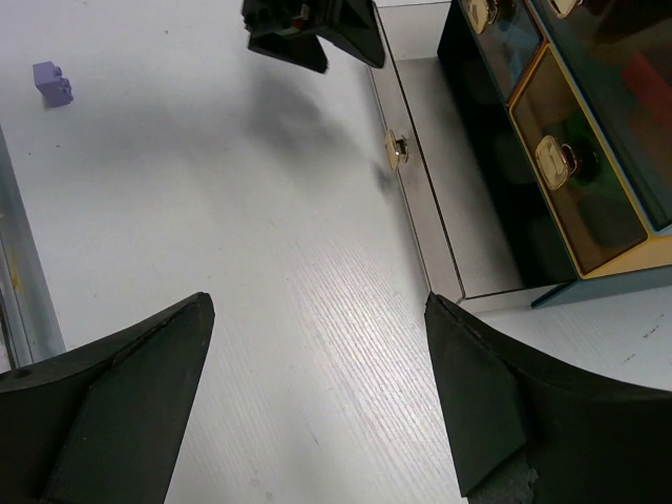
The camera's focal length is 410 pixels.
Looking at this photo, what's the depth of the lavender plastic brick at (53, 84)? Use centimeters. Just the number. 43.3
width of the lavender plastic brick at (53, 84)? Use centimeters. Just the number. 2.9
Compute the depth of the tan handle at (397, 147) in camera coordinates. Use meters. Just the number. 0.385
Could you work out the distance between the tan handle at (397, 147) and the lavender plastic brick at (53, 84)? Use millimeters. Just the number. 371
